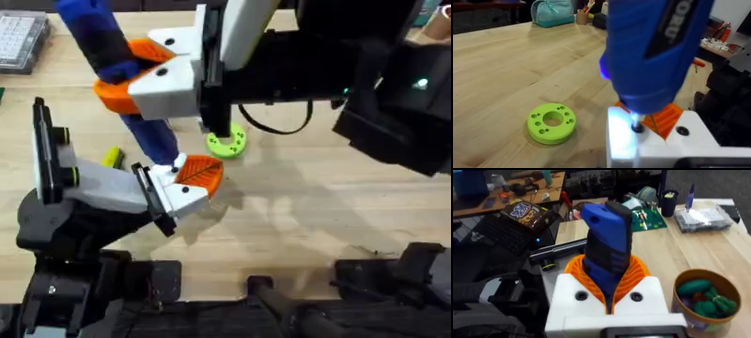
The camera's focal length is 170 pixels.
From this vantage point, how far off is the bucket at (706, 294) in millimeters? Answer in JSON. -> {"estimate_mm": 423}
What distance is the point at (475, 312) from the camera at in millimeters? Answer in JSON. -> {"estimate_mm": 376}
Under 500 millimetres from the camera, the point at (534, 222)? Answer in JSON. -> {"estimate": false}
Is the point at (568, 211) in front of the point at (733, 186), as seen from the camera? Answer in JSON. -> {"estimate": true}
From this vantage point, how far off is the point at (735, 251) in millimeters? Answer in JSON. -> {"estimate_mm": 606}
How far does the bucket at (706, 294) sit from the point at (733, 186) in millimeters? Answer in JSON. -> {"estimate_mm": 3330}
